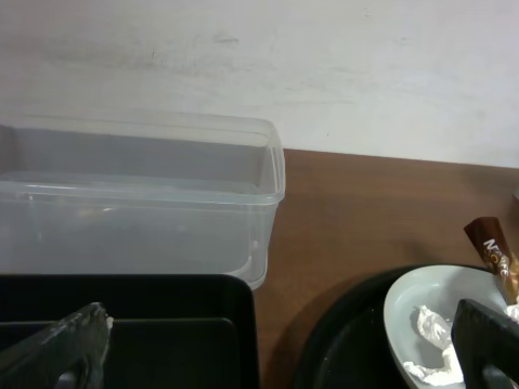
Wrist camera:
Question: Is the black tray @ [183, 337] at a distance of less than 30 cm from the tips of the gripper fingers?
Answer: yep

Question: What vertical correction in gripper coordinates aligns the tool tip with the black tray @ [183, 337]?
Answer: down 14.8 cm

